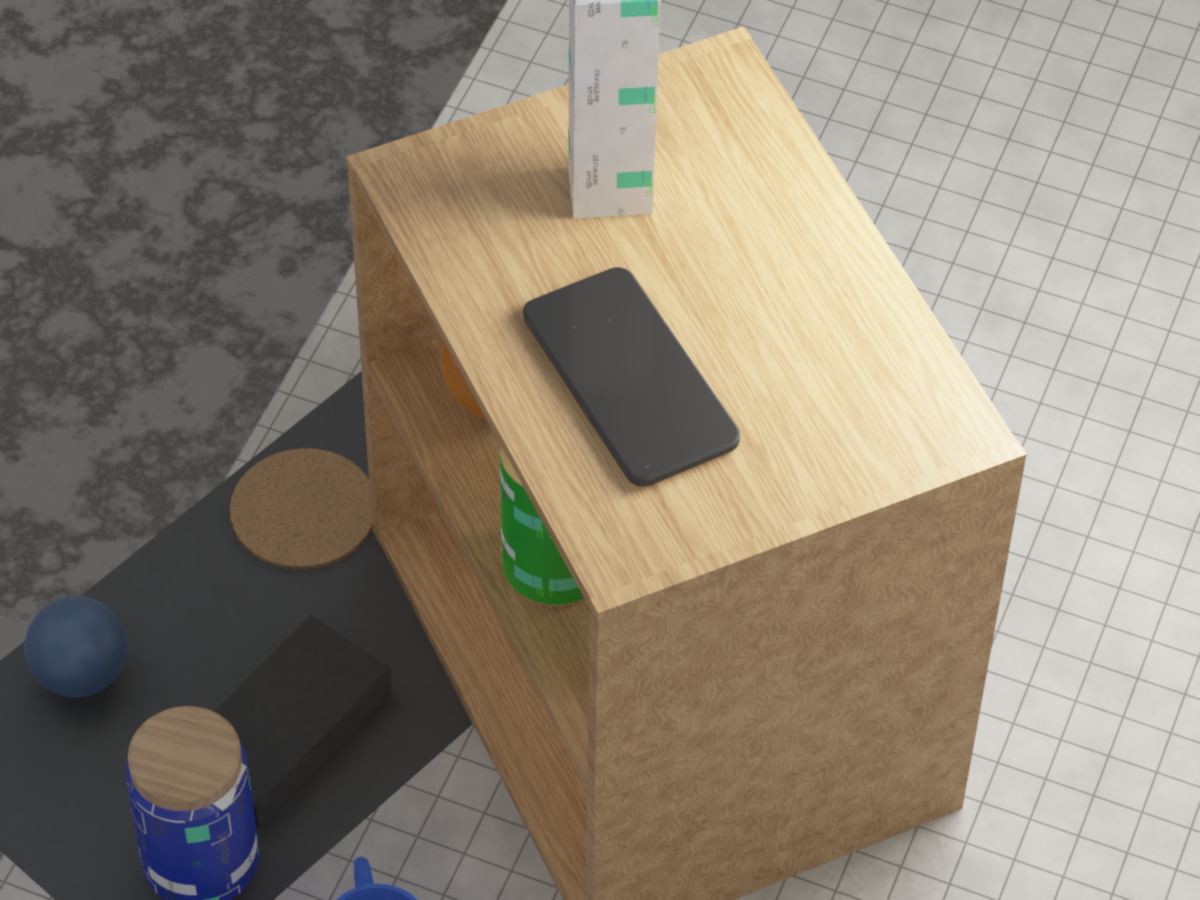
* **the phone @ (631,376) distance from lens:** 2.0 m
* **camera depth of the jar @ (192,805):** 2.1 m
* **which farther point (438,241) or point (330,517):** point (330,517)
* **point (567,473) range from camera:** 2.0 m
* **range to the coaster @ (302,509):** 2.4 m
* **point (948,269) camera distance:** 2.5 m
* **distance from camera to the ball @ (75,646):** 2.3 m
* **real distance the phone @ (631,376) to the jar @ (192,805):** 0.4 m
